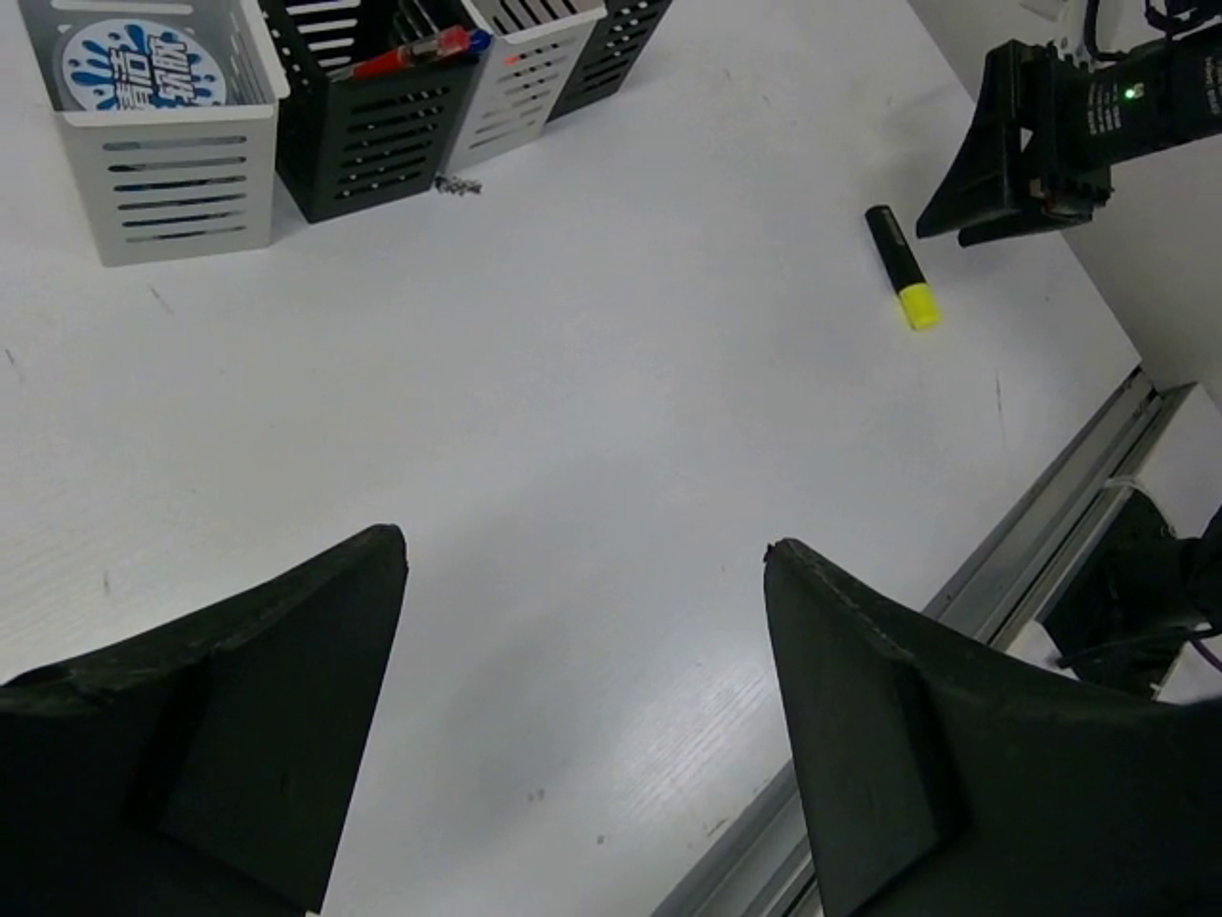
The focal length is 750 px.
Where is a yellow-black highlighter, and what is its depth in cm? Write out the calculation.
Location: (898, 256)
Edges: (877, 207), (928, 326)
Size in pixels = √((928 − 877)² + (326 − 207)²) = 129 px
Physical size ≈ 10.3 cm
Depth = focal length × physical size / size in pixels = 750 × 10.3 / 129 = 59.9 cm
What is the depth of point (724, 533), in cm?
45.2
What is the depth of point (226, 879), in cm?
8.3
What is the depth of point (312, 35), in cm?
37.4
